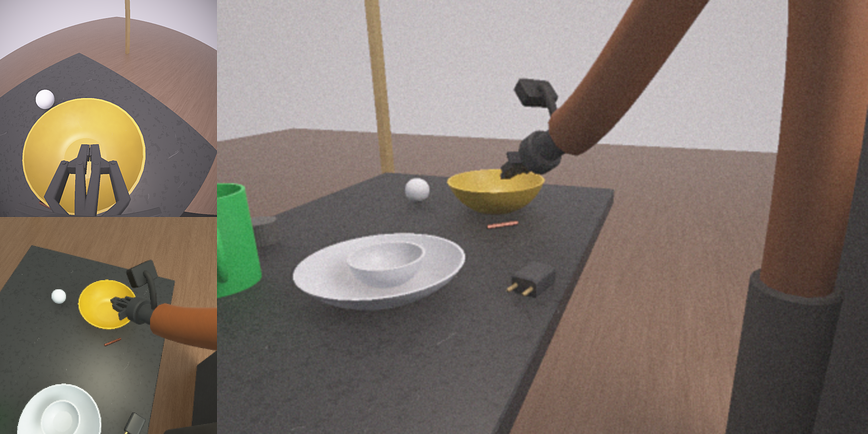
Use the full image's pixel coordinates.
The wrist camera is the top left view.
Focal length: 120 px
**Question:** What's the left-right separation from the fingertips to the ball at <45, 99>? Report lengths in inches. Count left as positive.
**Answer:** 3.8

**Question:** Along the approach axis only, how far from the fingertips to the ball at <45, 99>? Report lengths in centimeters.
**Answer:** 10.6

